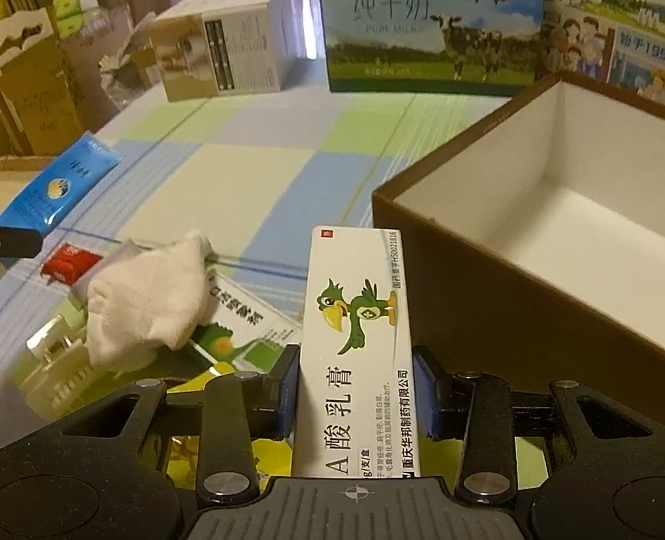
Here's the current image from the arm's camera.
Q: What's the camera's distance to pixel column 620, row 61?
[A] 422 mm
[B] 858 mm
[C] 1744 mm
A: A
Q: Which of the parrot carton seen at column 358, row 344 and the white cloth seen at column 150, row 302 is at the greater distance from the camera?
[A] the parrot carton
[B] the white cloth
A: B
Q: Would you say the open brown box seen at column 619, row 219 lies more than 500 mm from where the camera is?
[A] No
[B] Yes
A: A
